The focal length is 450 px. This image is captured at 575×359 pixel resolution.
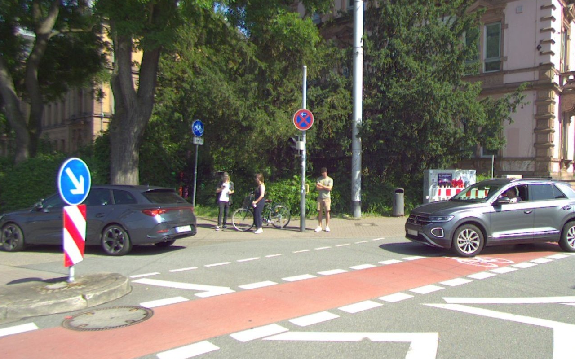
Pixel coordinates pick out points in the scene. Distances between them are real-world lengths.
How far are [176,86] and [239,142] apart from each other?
916 inches

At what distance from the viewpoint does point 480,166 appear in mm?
20576

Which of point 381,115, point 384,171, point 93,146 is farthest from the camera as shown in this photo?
point 93,146

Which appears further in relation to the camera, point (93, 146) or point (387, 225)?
point (93, 146)

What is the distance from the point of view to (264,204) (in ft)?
44.2

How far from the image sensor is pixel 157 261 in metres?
8.99

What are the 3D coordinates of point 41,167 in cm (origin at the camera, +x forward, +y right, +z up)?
(1876, -961, 45)

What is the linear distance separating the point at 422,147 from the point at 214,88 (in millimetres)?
7462

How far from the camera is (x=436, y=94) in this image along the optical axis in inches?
535

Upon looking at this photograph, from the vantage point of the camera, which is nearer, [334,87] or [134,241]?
[134,241]

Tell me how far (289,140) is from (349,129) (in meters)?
4.06

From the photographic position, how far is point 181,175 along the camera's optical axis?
22.6 metres

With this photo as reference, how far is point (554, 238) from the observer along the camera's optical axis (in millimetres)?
8814

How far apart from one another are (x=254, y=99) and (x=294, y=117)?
3.77 m

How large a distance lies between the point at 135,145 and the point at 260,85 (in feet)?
17.0

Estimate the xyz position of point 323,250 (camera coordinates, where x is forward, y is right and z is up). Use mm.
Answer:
(9926, 815, -1518)

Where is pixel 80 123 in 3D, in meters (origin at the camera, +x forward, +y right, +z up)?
(44.49, -19.30, 5.11)

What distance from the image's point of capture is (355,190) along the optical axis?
15.9m

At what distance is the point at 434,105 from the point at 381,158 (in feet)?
8.88

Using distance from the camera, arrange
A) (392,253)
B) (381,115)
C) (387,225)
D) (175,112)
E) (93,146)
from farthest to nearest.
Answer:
(175,112) → (93,146) → (381,115) → (387,225) → (392,253)

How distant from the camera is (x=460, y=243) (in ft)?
27.7

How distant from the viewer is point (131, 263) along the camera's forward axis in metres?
8.83

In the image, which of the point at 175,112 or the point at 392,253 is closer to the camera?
the point at 392,253
